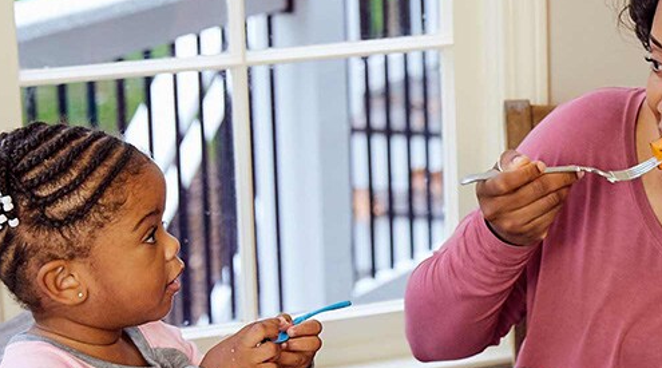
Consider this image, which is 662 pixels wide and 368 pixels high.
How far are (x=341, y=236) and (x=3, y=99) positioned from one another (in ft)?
2.45

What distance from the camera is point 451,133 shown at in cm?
258

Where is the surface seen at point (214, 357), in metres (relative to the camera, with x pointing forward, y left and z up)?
(1.51, 0.13, -0.19)

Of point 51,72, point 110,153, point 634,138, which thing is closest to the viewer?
point 110,153

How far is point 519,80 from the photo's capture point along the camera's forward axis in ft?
8.28

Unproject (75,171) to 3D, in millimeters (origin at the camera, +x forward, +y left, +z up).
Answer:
(1527, 277, 13)

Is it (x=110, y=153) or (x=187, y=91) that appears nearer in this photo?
(x=110, y=153)

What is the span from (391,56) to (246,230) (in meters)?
0.50

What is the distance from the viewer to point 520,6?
2507 mm

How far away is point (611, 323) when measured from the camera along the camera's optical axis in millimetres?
1757

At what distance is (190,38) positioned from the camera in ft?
8.06

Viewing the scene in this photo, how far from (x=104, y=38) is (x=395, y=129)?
78cm

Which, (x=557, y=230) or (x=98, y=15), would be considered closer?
(x=557, y=230)

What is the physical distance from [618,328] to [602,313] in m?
0.03

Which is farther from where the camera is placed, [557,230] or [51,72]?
[51,72]

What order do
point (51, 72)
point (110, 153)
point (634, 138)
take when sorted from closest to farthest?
point (110, 153) < point (634, 138) < point (51, 72)

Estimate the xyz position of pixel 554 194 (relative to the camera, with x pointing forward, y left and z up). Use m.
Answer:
(1.65, -0.27, -0.01)

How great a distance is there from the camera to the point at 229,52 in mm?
2422

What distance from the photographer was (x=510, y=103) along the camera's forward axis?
8.18 feet

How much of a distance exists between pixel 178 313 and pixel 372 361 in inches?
14.4

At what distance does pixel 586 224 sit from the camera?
1815 millimetres

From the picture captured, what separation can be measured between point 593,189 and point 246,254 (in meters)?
0.81

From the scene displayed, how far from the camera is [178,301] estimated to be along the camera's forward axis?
101 inches
